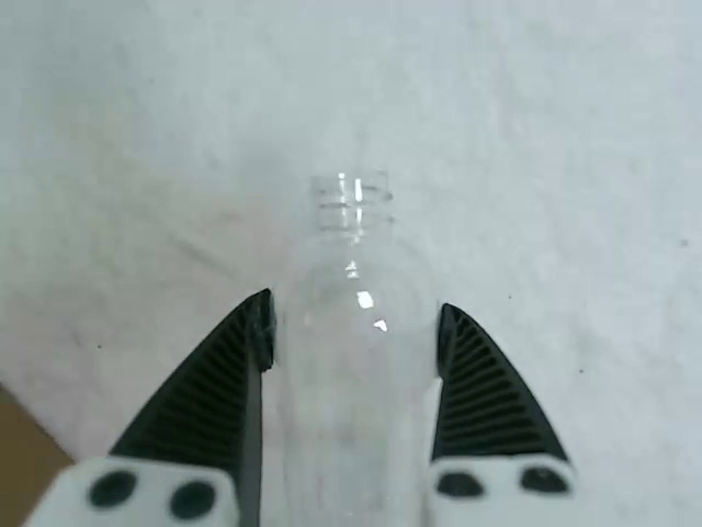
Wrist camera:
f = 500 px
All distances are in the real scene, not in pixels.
> How long would a straight line from point x=237, y=154 to point x=53, y=345 be?
Around 11.1 centimeters.
> Camera distance of point x=632, y=349?
Around 17.0 centimeters.
> What's the distance from my viewpoint to point x=568, y=149?
Around 16.1 centimeters.
> Give the depth of point x=53, y=345 relative to the camera.
Around 20.4 centimeters.
> Which one is closer up, point x=90, y=484 or point x=467, y=57?
Point x=90, y=484.
